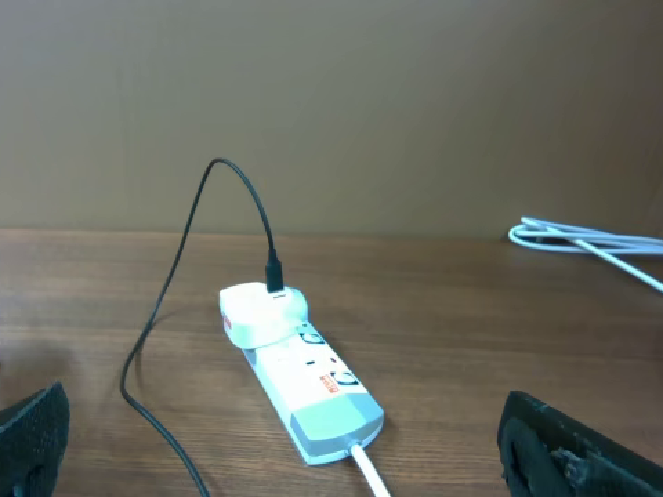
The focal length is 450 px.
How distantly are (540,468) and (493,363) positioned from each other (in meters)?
0.350

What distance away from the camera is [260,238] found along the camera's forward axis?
627 mm

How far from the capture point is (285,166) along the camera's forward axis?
0.606 meters

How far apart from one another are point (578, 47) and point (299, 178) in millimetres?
375

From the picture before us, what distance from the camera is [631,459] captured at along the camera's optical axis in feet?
0.231

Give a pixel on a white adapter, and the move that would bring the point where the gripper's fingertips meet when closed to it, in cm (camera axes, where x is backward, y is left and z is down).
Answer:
[258, 312], offset (-26.5, 4.9, 1.7)

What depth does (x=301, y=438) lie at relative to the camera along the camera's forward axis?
30.1 centimetres

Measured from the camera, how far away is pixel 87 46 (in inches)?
20.44

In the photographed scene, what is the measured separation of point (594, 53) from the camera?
1.889 feet

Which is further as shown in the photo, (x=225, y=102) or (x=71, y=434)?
(x=225, y=102)

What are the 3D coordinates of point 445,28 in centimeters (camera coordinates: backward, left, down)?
(-54.9, -13.4, -26.3)

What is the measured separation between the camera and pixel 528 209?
0.662 meters

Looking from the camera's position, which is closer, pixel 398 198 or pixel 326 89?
pixel 326 89

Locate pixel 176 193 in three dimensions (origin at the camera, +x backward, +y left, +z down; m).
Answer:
(-0.610, 0.219, -0.077)

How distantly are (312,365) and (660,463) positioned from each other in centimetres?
24.6

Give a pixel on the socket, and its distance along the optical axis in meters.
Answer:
(303, 373), 0.344 meters

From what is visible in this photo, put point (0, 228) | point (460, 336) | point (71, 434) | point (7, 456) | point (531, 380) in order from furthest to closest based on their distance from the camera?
1. point (0, 228)
2. point (460, 336)
3. point (531, 380)
4. point (71, 434)
5. point (7, 456)

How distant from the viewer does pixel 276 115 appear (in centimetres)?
57.6

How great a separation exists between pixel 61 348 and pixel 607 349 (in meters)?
0.505
